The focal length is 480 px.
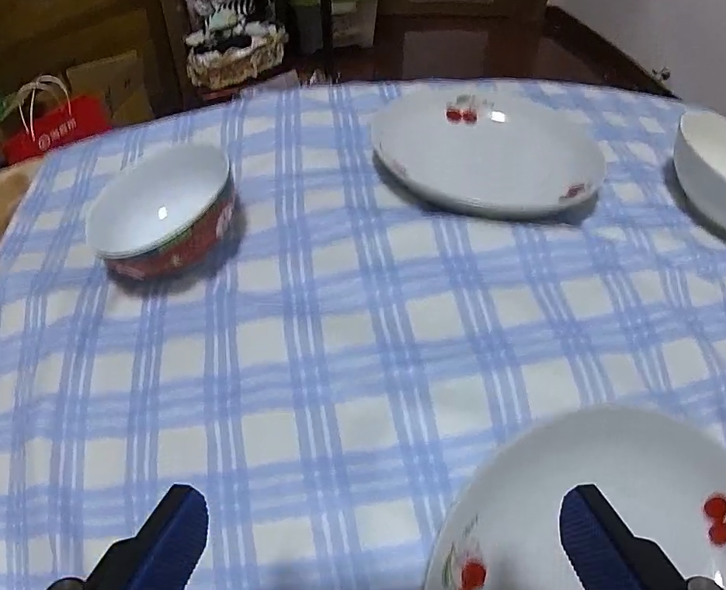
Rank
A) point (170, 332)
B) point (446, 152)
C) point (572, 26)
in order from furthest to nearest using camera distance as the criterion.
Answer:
1. point (572, 26)
2. point (446, 152)
3. point (170, 332)

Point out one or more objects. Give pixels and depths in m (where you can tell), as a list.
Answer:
- blue checked cloth (314, 357): 0.261 m
- red-sided bowl (161, 221)
- white cherry-print plate (534, 578): 0.183 m

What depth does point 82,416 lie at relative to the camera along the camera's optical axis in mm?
244

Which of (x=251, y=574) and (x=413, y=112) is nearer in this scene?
(x=251, y=574)

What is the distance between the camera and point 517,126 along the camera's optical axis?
41.1cm

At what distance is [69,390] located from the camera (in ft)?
0.83

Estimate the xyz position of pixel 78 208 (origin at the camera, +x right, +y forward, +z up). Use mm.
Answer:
(-248, 363, 83)

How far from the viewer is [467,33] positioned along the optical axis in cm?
171.4

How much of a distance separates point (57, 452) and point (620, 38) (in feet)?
6.70

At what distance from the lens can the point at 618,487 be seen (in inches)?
8.07

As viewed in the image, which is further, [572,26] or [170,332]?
[572,26]

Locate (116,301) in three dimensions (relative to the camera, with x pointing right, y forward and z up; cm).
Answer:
(-16.8, 29.7, 0.0)

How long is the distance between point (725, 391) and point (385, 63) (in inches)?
58.75

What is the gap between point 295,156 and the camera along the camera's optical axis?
14.70 inches

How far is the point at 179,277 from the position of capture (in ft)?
1.01

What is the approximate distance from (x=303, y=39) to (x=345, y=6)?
0.17 m

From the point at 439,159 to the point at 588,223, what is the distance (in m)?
0.13

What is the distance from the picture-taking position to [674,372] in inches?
9.53
